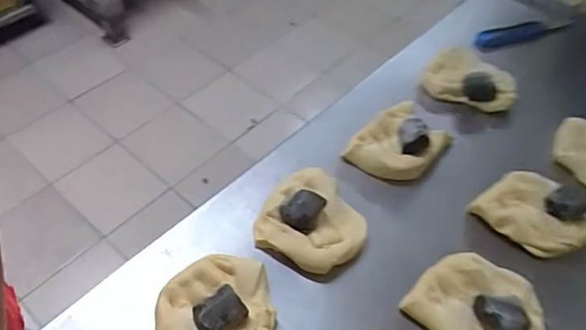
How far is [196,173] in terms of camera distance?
166.9cm

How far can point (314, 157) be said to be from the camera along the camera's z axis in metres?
0.725

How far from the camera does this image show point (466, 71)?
827 millimetres

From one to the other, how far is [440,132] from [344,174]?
157mm

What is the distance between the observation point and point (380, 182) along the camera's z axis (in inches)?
27.75

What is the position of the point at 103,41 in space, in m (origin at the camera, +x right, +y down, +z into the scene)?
(-0.836, -0.543, 2.079)

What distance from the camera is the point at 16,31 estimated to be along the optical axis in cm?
208.1

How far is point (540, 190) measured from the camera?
677 millimetres

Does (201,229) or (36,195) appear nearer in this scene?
(201,229)

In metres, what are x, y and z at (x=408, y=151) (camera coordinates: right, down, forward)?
(0.161, -0.018, 0.710)

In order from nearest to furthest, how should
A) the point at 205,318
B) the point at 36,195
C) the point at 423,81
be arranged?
1. the point at 205,318
2. the point at 423,81
3. the point at 36,195

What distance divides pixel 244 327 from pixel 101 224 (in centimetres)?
116.8

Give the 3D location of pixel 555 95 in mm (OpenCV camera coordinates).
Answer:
(508, -135, 1006)

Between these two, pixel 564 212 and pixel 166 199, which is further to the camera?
pixel 166 199

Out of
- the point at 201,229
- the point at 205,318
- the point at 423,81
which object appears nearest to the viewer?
the point at 205,318

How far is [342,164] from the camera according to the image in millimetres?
719

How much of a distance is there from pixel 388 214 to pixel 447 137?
0.540 feet

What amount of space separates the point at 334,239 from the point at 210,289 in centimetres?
16.1

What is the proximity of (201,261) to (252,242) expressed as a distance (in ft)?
0.247

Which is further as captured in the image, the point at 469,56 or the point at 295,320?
the point at 469,56

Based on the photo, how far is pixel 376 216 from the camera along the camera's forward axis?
68.0 centimetres

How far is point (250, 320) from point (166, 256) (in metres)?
0.138

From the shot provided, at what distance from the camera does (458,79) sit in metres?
0.841
